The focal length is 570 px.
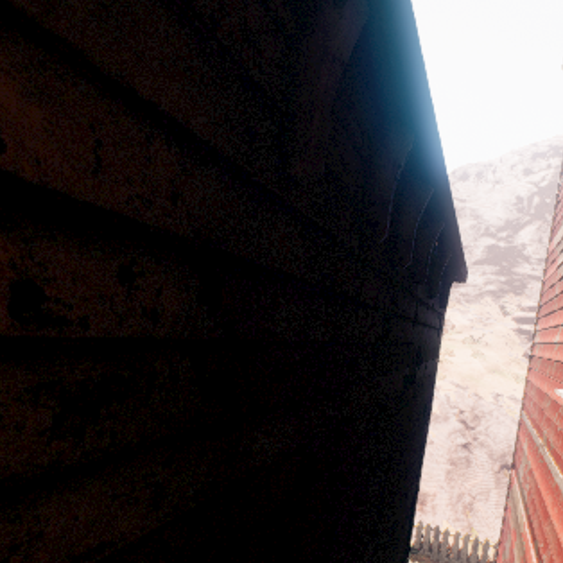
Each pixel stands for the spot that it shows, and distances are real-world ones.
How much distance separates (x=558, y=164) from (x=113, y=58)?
51884 millimetres

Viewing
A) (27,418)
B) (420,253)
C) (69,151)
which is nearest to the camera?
(27,418)

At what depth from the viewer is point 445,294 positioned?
790 cm

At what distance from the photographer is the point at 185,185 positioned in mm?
1235

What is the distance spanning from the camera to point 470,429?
20419 mm

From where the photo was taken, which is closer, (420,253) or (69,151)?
(69,151)

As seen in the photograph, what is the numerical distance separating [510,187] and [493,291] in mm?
13678

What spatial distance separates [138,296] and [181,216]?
22cm

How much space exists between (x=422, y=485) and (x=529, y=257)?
83.9ft

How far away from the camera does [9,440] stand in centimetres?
79

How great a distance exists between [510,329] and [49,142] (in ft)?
106

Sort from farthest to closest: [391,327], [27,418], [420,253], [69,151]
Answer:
1. [420,253]
2. [391,327]
3. [69,151]
4. [27,418]

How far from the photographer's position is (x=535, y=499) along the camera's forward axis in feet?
21.3

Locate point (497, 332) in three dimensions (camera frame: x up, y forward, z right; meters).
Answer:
(-2.86, 30.12, 11.04)

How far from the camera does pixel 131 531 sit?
1.10 m

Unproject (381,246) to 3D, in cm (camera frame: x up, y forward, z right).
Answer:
(17, 341, 56)

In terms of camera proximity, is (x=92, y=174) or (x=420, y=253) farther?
(x=420, y=253)

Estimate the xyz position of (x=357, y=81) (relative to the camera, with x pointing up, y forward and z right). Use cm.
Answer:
(74, 238, 28)

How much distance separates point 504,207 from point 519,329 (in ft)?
55.1

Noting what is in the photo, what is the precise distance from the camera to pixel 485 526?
55.7ft

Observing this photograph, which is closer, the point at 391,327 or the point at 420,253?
the point at 391,327

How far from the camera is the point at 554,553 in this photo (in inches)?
184

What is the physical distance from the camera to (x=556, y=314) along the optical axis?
7.73 metres
